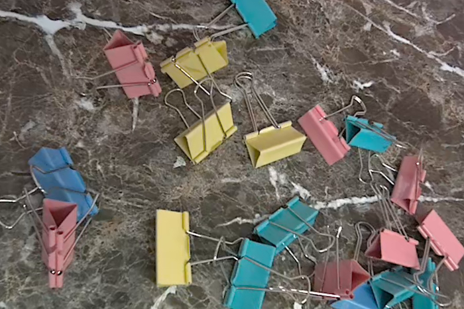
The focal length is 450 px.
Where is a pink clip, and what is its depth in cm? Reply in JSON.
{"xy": [433, 227], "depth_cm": 42.4}
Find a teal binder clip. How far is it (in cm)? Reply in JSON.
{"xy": [256, 12], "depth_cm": 41.9}
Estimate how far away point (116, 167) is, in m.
0.340
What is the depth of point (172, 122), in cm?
36.9
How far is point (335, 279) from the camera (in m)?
0.345
